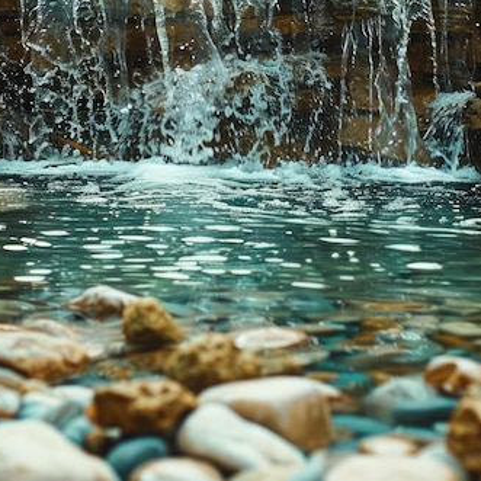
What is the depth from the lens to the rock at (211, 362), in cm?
257.0
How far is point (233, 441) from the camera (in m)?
2.123
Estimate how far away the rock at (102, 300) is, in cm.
348.8
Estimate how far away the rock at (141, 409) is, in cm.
225.0
